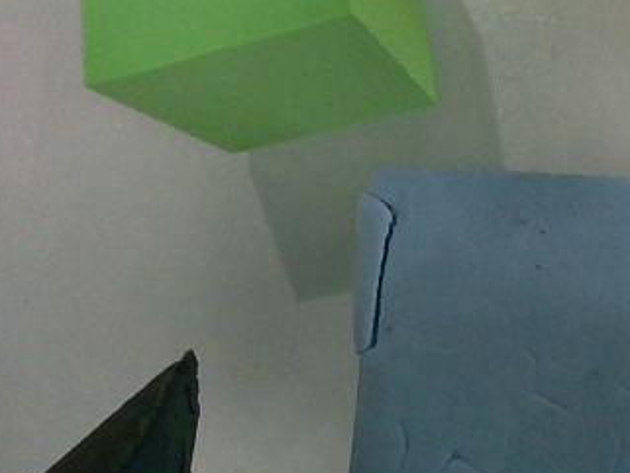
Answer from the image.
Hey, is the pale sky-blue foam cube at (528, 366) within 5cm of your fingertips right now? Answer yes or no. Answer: yes
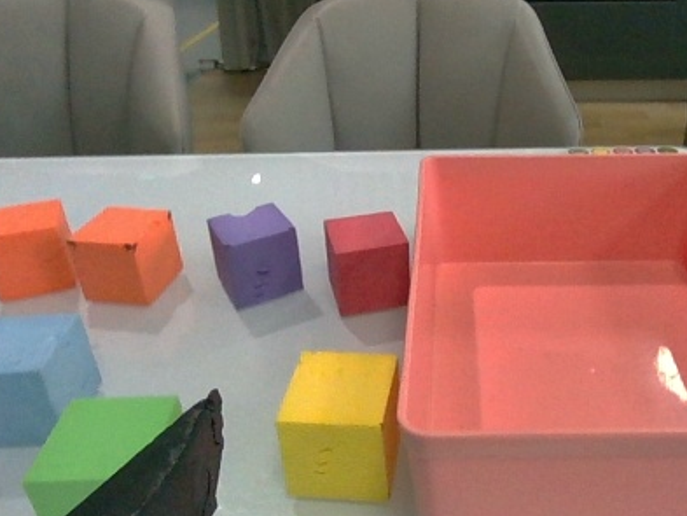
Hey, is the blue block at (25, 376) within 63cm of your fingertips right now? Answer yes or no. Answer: yes
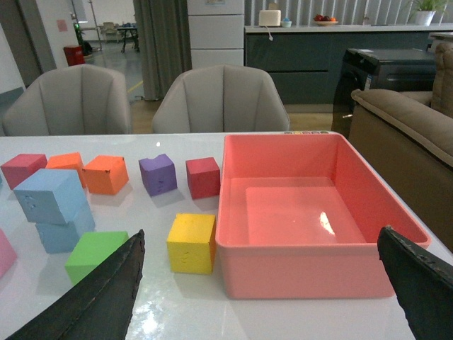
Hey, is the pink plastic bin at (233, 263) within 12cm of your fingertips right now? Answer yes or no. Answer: no
